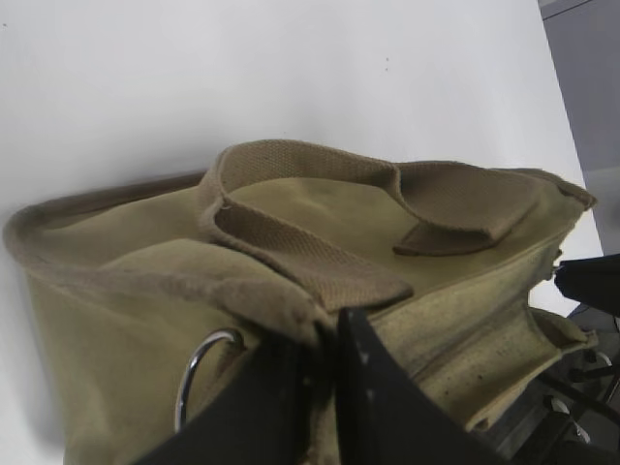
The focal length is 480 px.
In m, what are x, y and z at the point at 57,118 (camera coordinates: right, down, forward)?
(-0.148, -0.057, 0.282)

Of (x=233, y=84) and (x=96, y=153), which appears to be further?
(x=233, y=84)

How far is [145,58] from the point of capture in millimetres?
314

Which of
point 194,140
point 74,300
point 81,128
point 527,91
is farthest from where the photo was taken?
point 527,91

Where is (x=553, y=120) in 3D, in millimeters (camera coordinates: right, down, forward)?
(308, -122, 609)

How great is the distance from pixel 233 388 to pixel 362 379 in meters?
0.022

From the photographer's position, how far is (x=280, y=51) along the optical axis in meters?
0.375

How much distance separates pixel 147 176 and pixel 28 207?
2.73 inches

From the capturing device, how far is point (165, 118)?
0.319 m

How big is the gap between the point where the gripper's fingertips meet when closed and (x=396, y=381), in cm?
3.8

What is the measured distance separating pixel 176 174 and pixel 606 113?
0.700m

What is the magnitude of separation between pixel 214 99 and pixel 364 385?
11.51 inches

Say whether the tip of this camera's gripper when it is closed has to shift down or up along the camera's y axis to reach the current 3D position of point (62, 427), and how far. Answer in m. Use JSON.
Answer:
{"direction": "down", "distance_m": 0.084}

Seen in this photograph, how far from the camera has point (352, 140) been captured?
1.355ft

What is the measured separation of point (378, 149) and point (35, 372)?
307 mm

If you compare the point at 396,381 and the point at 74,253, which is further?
the point at 74,253

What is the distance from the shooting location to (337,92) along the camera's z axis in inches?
16.00

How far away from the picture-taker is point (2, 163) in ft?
0.869

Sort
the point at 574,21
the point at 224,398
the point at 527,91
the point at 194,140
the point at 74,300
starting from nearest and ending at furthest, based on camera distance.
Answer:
1. the point at 224,398
2. the point at 74,300
3. the point at 194,140
4. the point at 527,91
5. the point at 574,21

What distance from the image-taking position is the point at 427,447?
6.5 centimetres

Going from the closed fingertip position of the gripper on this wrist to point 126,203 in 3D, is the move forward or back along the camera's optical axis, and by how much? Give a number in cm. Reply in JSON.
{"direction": "forward", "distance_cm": 17.3}

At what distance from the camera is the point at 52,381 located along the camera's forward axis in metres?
0.268

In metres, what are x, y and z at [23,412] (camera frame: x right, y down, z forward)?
(-0.157, 0.107, 0.264)

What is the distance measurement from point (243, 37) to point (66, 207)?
0.176m

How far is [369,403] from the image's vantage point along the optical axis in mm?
76

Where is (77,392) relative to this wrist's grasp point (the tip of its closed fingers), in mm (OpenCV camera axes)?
(-126, 58, 134)

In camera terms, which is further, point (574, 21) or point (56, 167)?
point (574, 21)
